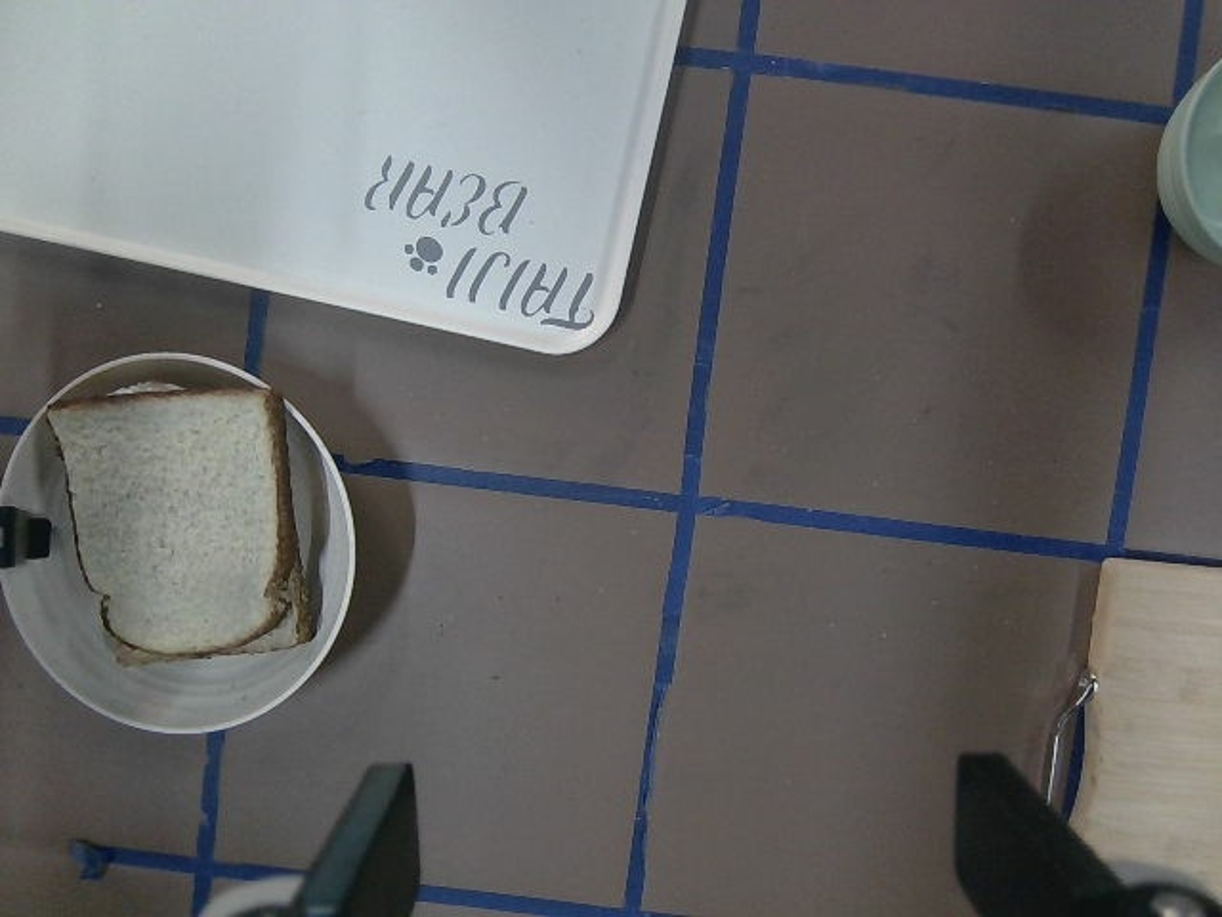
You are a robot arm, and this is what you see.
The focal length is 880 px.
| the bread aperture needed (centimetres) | 11.0 |
